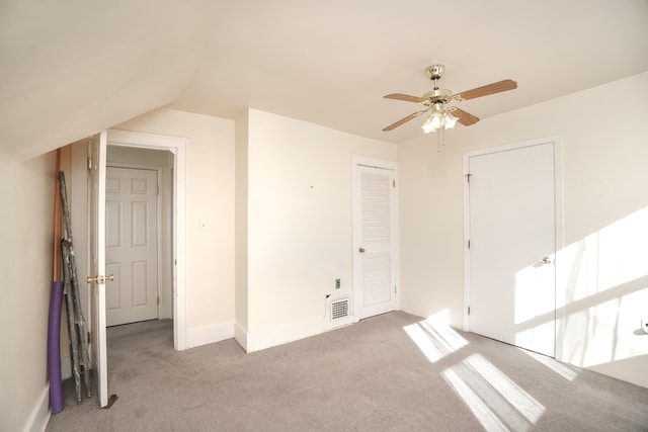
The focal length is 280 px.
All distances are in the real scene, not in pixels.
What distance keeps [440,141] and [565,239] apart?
1639 mm

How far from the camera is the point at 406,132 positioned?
3.51m

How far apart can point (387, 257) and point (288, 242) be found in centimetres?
157

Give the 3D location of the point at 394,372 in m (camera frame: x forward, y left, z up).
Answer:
(2.38, -0.59, -1.32)

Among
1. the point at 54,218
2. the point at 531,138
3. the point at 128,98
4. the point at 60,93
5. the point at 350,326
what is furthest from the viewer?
the point at 350,326

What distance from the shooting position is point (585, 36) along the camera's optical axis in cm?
172

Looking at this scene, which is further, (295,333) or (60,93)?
(295,333)

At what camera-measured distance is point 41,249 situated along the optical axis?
1.89 m

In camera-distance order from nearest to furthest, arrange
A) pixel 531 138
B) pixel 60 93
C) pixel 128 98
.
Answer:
1. pixel 60 93
2. pixel 128 98
3. pixel 531 138

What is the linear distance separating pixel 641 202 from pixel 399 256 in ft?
7.81

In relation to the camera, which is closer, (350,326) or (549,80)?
(549,80)

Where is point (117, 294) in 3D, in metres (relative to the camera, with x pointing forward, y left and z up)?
(3.46, 2.52, -0.97)

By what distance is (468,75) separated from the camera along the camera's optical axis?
2119 mm

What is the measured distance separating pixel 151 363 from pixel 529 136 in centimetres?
411

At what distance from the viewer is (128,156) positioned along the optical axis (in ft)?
11.5

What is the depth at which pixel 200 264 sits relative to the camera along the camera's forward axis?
289 centimetres

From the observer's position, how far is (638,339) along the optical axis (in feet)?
7.07

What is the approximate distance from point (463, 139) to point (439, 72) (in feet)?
4.90

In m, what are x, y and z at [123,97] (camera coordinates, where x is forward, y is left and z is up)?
(1.69, 1.20, 0.71)

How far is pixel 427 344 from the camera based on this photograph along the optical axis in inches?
115

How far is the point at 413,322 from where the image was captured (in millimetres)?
3545

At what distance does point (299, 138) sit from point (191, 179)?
1.19 meters
